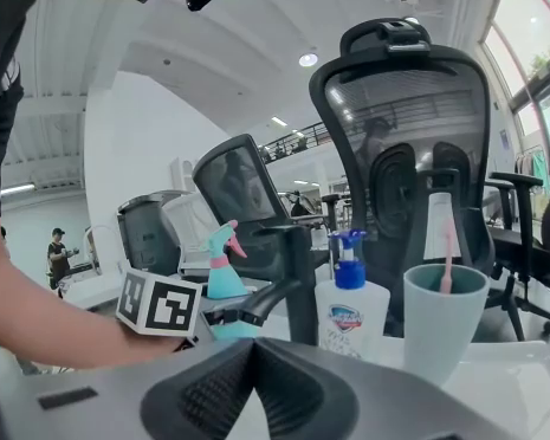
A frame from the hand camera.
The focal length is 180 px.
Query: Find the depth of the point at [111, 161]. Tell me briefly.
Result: Approximately 1358 mm.
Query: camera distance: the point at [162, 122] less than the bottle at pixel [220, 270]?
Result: No.
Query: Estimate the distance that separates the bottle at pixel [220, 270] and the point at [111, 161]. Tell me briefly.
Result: roughly 1990 mm
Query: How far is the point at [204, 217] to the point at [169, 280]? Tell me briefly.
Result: Looks like 998 mm.
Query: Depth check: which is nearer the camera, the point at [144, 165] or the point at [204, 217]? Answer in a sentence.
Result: Pretty sure it's the point at [204, 217].
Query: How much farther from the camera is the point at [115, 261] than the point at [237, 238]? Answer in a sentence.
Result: It's 303 mm deeper.
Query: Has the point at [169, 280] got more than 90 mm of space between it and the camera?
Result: Yes.
